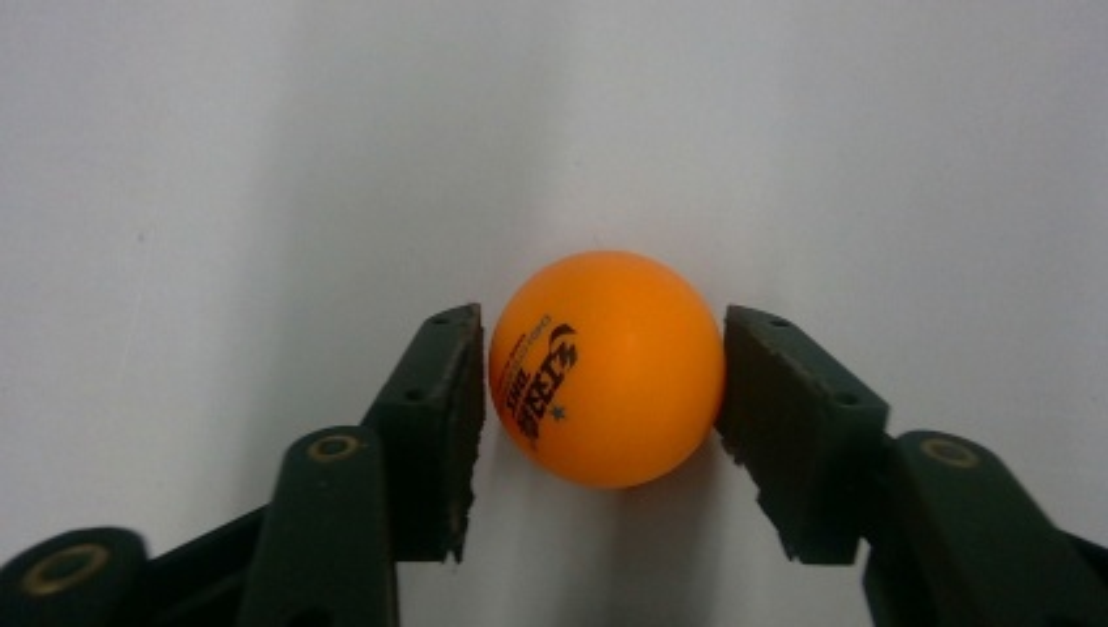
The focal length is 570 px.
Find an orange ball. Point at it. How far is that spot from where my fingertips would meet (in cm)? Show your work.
Where the fingertips would meet: pixel (602, 351), depth ≈ 11.4 cm
Orange ball: pixel (604, 353), depth ≈ 7.5 cm
Ahead = object depth - fingertip depth = 7.5 - 11.4 = -3.9 cm
Right of the fingertips ≈ -0.3 cm
Down from the fingertips ≈ -0.2 cm
Distance = √(ahead² + right² + down²) = √((-3.9)² + (-0.3)² + (-0.2)²) = 3.9 cm
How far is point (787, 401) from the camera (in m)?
0.075
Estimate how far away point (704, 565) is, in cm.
11.8
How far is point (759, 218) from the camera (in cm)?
12.4
